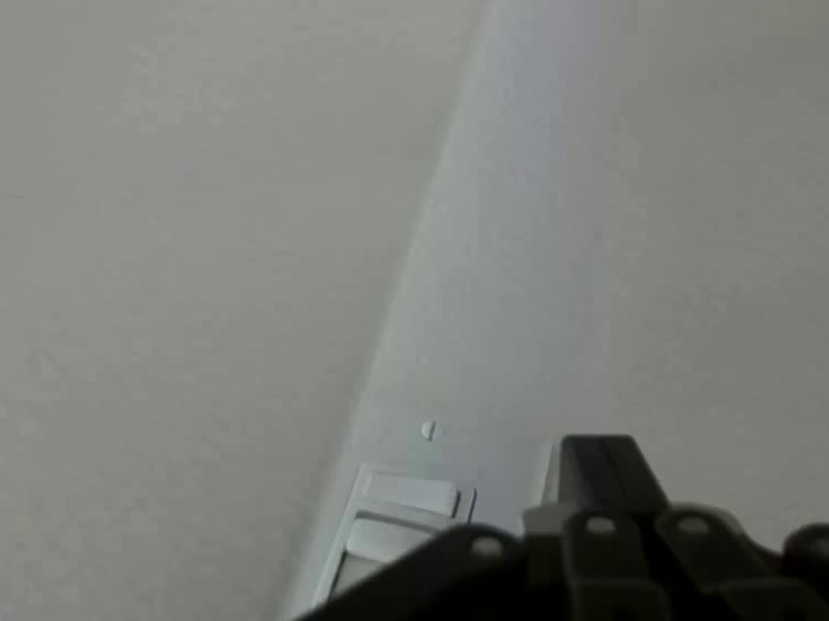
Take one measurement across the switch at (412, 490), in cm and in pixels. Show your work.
Actual span ≈ 2.6 cm
Edge pixels: (367, 480), (457, 501)
Apparent span = √((457 − 367)² + (501 − 480)²) = 92 px
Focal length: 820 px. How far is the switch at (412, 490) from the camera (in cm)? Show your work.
Distance from the camera = focal length × actual span / apparent span = 820 × 2.6 / 92 = 23.2 cm
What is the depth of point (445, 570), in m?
0.113
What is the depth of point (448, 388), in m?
0.247
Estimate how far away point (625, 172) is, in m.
0.255
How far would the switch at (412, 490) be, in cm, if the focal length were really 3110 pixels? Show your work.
Distance from the camera = focal length × actual span / apparent span = 3110 × 2.6 / 92 = 87.9 cm
